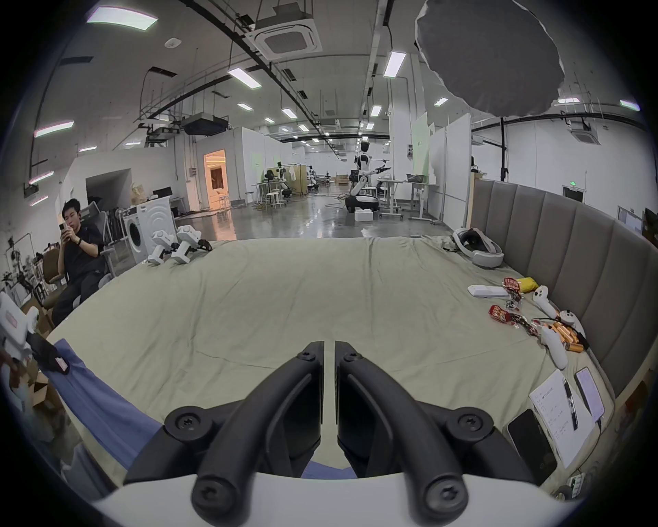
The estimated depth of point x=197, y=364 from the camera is 11.9 in.
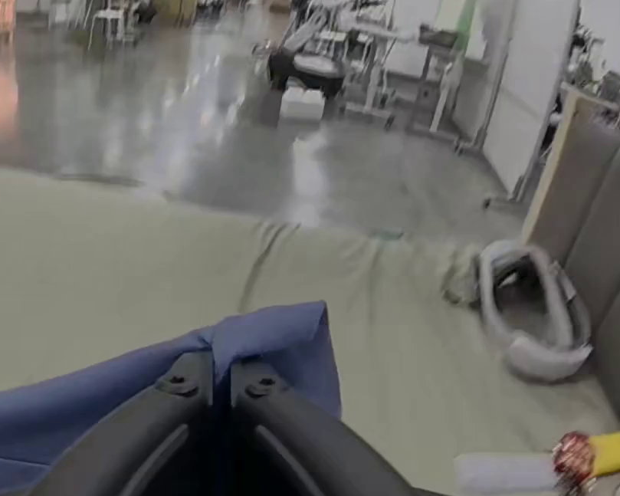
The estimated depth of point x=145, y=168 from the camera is 82.3 in.
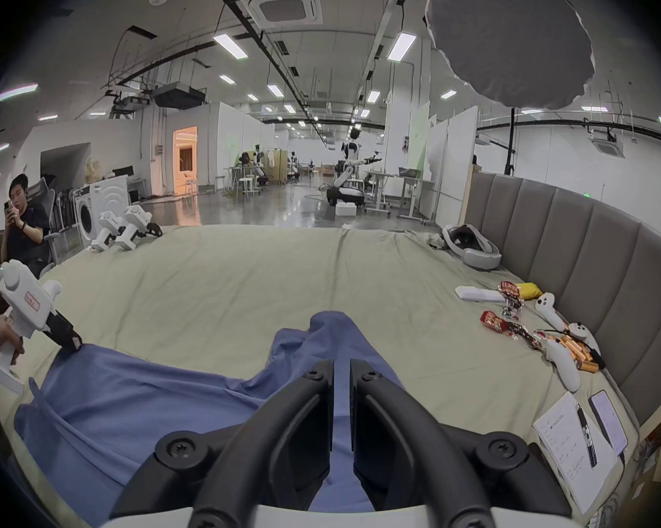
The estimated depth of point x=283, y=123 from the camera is 247.8 in.
